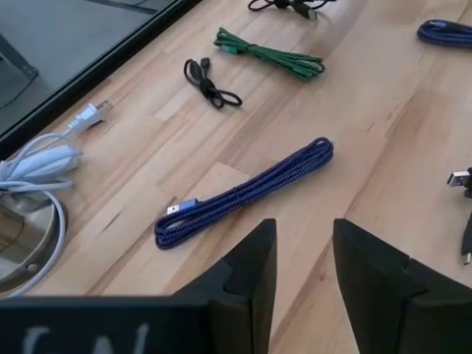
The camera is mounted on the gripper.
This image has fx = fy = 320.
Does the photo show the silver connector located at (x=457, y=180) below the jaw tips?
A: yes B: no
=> B
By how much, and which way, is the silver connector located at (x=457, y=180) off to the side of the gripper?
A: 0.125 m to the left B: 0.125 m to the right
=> B
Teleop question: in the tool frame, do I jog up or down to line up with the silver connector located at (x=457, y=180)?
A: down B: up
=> A
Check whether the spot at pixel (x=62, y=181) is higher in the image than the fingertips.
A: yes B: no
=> A
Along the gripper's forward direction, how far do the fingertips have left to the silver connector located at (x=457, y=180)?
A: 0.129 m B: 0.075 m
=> A
